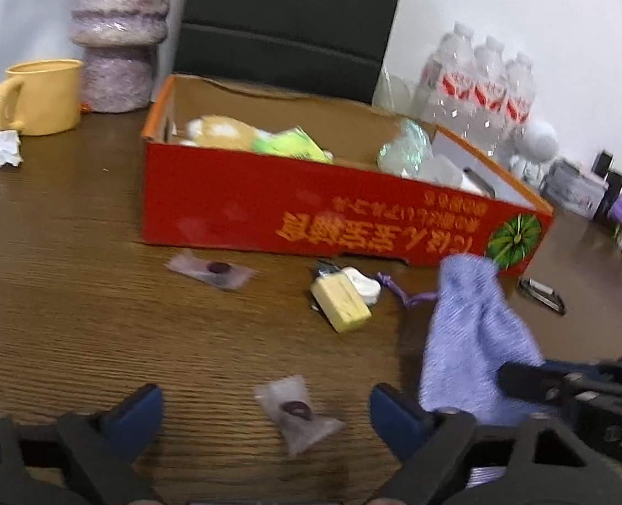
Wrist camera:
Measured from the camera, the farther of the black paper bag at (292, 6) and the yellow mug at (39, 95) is the black paper bag.
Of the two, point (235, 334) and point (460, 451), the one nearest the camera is point (460, 451).
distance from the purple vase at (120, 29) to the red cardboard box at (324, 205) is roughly 0.37 m
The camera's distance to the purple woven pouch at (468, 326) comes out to 0.21 m.
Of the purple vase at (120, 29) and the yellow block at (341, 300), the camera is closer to the yellow block.
